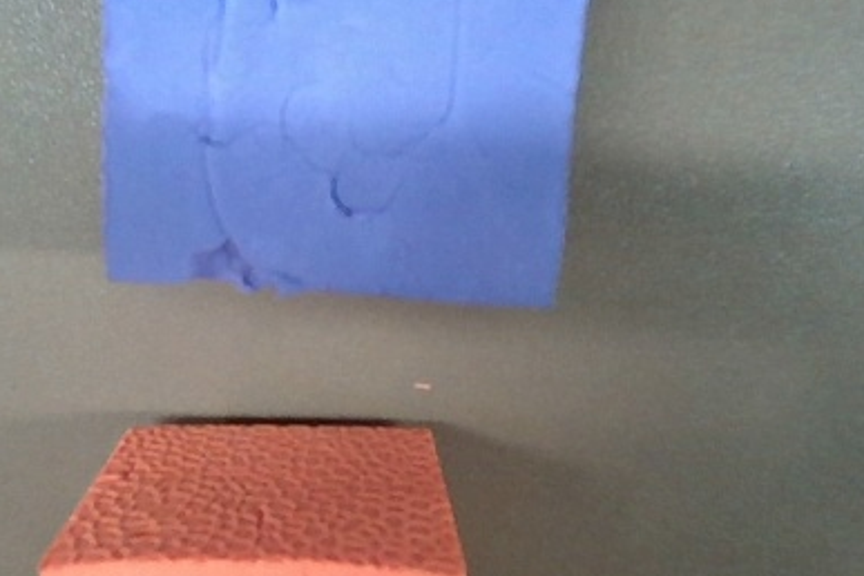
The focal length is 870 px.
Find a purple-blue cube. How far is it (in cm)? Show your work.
Location: (347, 1)
Edges: (106, 52), (579, 66)
Size in the image = sqrt((579 - 106)^2 + (66 - 52)^2) = 473 px
Actual size: about 6.0 cm
Depth = focal length * actual size / size in the image = 870 * 6.0 / 473 = 11.0 cm
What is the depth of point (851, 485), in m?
0.18
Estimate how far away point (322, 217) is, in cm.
11.6
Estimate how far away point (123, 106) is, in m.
0.11
